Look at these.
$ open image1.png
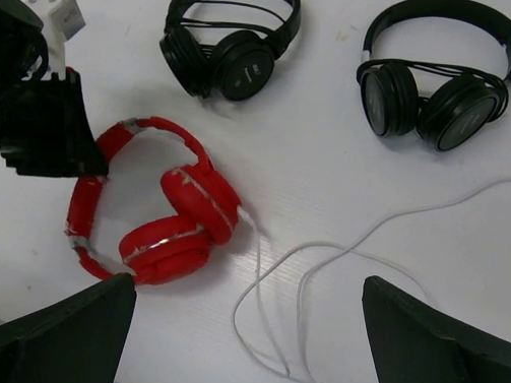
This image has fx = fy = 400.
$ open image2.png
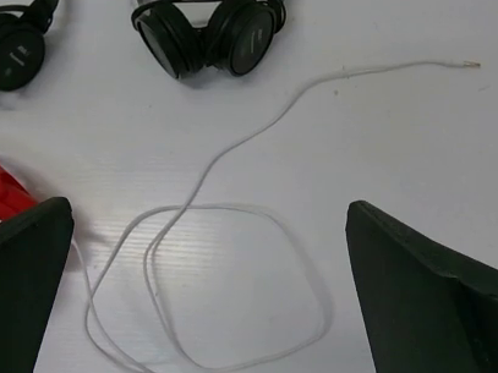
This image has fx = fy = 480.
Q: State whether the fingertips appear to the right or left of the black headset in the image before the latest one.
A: left
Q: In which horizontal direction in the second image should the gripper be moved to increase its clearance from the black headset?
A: right
